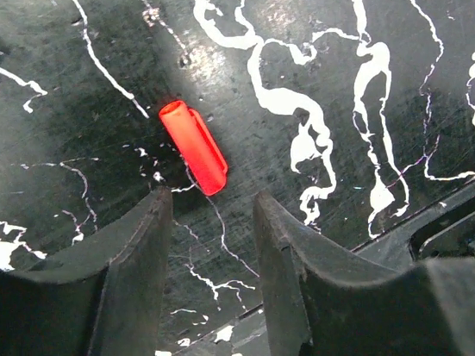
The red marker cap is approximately 15 millimeters in width.
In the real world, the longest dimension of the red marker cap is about 43 millimeters.
